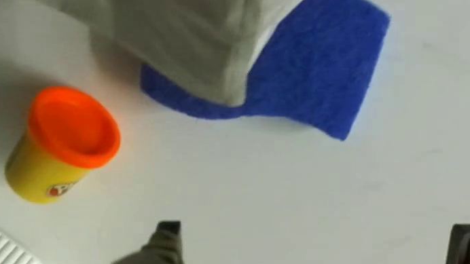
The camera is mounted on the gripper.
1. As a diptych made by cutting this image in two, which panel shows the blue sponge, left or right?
Right
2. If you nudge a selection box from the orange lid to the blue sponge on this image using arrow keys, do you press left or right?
Right
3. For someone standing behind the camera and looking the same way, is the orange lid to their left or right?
Left
